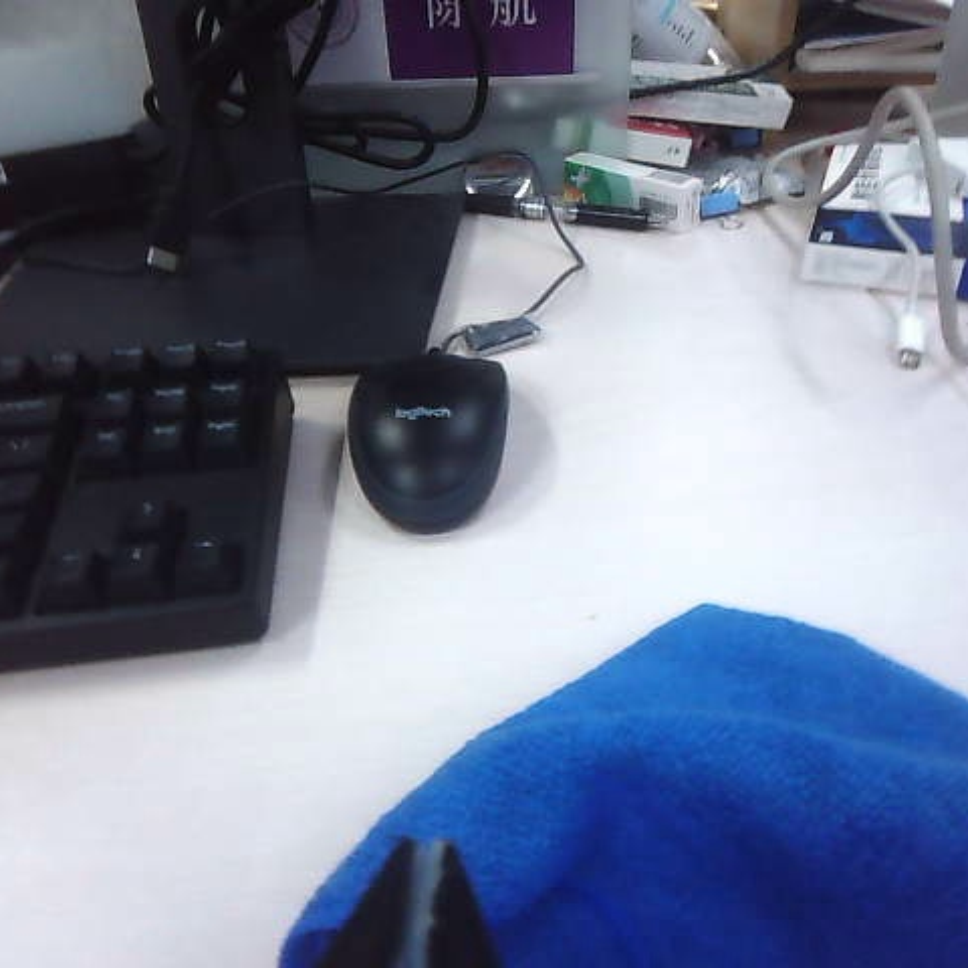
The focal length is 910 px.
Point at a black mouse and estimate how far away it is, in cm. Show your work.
Location: (428, 440)
Edge pixels: (345, 431), (503, 451)
Size in the image = √((503 - 345)² + (451 - 431)²) = 159 px
Real size ≈ 5.9 cm
Depth = focal length × real size / size in the image = 910 × 5.9 / 159 = 33.8 cm
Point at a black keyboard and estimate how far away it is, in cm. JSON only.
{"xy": [53, 495], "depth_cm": 30.6}
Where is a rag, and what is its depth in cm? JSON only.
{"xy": [763, 807], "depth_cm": 16.6}
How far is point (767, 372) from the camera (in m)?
0.417
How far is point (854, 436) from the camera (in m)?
0.374
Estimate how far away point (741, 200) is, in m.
0.574
